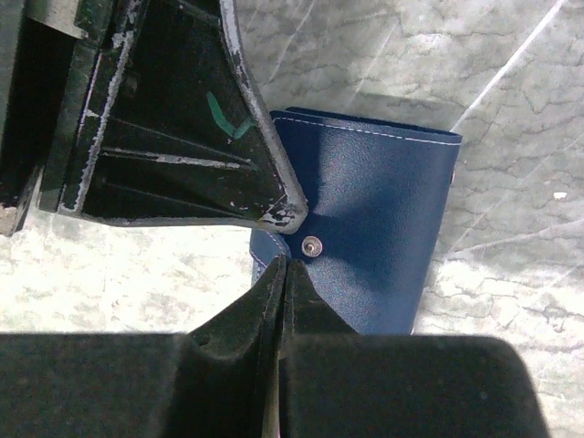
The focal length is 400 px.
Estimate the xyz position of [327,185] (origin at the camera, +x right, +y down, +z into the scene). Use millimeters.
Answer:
(14, -13, 154)

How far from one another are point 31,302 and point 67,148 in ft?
0.766

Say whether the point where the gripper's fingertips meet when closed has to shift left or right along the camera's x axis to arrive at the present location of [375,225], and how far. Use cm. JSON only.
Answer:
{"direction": "right", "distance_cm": 3.4}

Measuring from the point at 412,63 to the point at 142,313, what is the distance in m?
0.205

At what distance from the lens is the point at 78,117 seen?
0.297ft

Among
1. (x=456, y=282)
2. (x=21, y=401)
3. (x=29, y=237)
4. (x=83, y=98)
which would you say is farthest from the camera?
(x=29, y=237)

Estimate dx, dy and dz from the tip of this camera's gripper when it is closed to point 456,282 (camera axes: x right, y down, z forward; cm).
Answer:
(7.6, 1.1, 2.7)

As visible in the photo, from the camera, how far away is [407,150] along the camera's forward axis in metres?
0.143

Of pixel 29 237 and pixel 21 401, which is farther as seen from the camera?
pixel 29 237

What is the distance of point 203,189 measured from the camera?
0.131 m

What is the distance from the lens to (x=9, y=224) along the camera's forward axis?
85 mm

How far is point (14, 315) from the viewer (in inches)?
11.34

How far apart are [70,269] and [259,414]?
235mm

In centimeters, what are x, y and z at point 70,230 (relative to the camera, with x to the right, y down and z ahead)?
(-13.3, 0.7, 24.1)

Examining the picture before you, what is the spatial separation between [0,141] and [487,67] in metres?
0.152

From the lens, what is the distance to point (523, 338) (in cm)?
17.5

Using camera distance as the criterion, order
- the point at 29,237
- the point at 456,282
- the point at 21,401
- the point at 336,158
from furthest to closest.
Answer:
the point at 29,237, the point at 456,282, the point at 336,158, the point at 21,401

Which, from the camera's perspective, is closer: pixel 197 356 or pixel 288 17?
pixel 197 356

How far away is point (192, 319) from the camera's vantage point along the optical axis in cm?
23.5

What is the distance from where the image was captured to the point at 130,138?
0.351ft

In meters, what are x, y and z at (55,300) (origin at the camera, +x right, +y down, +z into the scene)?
(-0.159, 0.055, 0.268)

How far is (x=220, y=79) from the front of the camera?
10.9 centimetres

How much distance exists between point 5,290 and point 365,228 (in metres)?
0.267

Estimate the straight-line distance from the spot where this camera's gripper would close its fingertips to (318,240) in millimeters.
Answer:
19

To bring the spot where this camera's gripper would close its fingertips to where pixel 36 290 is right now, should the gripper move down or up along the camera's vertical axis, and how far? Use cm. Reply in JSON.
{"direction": "down", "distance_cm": 3.0}

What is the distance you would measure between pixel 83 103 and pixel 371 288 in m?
0.121

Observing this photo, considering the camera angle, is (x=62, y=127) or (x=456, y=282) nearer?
(x=62, y=127)
